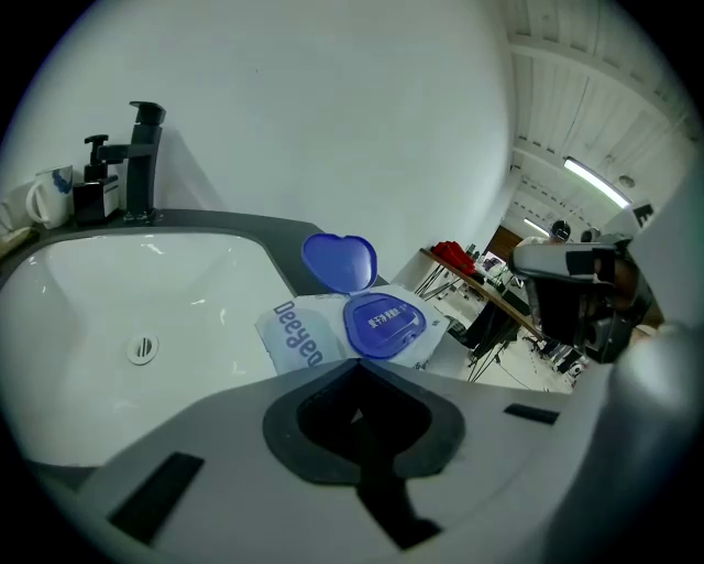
Any pack in view?

yes

Can you tell how far the surface at (301, 239) is from the camera?

13 in

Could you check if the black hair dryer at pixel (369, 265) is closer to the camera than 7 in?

not in view

Between the surface at (344, 209) and the surface at (242, 247), how far is it?

14 in

